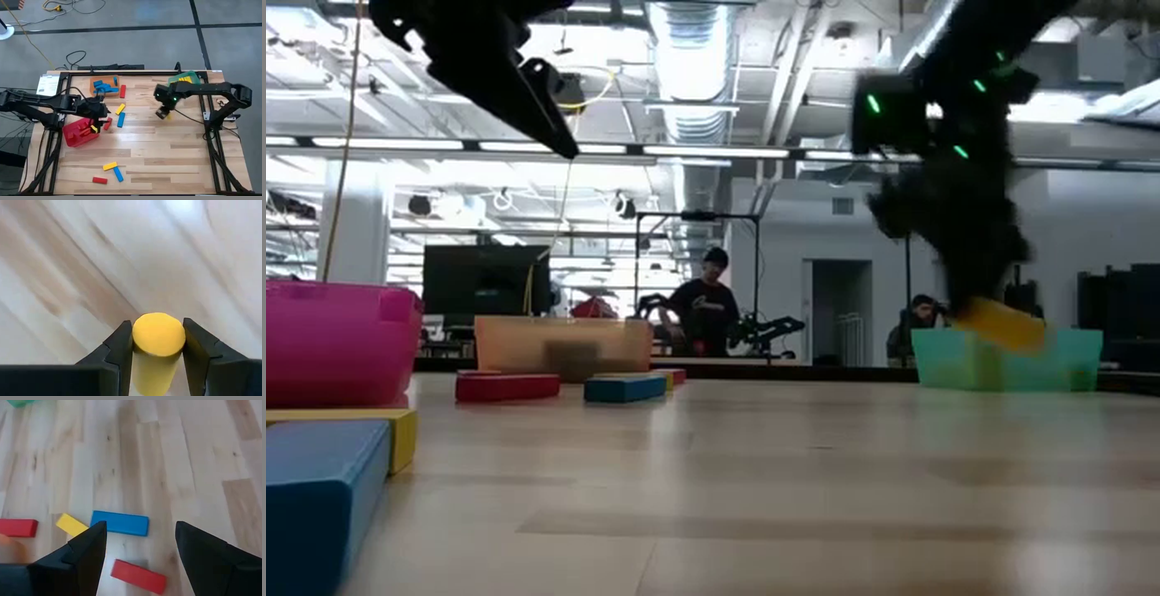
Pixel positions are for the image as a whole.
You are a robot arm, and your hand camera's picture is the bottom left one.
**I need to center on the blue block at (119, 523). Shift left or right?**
Left

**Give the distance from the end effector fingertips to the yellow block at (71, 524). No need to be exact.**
8 inches

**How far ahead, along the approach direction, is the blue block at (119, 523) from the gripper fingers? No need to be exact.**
6 inches

